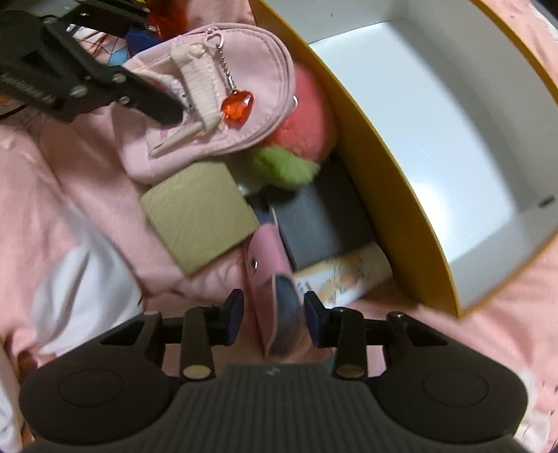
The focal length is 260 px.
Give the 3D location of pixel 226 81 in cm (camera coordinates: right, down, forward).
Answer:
(-3.3, -9.8, 14.3)

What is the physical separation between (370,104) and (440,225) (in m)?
0.131

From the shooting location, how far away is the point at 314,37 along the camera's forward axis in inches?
8.80

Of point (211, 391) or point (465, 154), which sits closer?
point (211, 391)

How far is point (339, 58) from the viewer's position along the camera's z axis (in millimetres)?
225

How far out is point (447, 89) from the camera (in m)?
0.209

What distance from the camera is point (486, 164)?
7.74 inches

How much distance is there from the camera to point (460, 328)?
0.144m

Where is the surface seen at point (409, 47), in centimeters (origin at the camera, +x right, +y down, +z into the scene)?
(15.6, -22.4, 21.9)

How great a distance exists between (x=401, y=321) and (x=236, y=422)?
0.071m

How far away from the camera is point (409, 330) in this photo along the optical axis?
8.1cm

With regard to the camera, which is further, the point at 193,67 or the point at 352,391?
the point at 193,67

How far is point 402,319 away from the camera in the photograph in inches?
3.45

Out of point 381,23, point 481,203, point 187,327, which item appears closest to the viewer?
point 187,327

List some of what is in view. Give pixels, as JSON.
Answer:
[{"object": "pink wallet", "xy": [276, 279]}]

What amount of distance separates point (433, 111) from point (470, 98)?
6.6 cm

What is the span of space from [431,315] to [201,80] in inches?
8.91

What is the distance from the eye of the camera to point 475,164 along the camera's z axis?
19.9 centimetres
